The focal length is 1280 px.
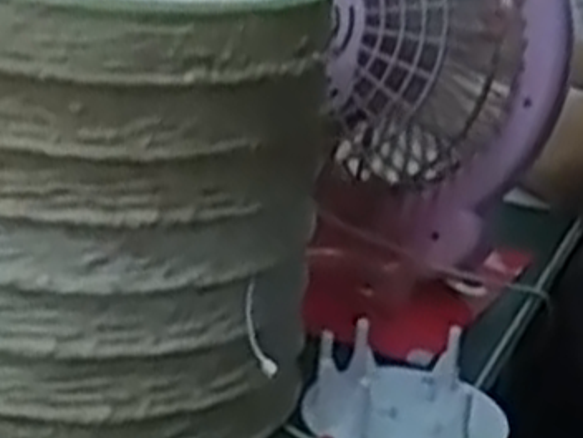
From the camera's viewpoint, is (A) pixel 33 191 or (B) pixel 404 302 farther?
(B) pixel 404 302

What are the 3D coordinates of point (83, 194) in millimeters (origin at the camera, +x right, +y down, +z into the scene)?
(-85, -10, 533)

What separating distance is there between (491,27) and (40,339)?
34.3cm

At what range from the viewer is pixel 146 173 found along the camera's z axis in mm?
537

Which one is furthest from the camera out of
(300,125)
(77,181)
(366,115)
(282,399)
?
(366,115)

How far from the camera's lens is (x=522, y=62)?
30.63 inches

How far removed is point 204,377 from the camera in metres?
0.583

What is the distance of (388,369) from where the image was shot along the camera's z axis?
706mm

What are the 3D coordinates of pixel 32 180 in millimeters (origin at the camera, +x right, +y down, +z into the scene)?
(-106, -16, 537)

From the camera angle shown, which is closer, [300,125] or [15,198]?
[15,198]

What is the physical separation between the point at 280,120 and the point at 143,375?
12.8 cm

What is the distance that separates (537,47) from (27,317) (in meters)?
0.372

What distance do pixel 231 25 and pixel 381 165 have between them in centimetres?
27.5

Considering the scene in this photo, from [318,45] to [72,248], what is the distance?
14.1 cm

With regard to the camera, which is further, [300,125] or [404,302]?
[404,302]

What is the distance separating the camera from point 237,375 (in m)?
0.590

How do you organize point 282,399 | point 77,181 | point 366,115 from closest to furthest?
1. point 77,181
2. point 282,399
3. point 366,115

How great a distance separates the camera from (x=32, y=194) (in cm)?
53.6

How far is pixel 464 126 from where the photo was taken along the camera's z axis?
78.0cm

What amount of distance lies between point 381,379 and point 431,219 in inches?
5.33

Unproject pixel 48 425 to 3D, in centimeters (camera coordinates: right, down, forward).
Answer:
(-10.5, 9.0, 57.0)

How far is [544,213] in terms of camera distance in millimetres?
1049

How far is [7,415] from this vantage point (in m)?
0.571
